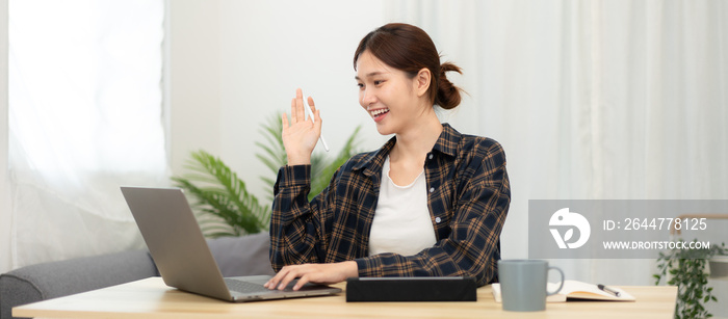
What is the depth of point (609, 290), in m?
1.326
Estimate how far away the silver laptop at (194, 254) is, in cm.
131.1
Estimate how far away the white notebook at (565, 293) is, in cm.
125.2
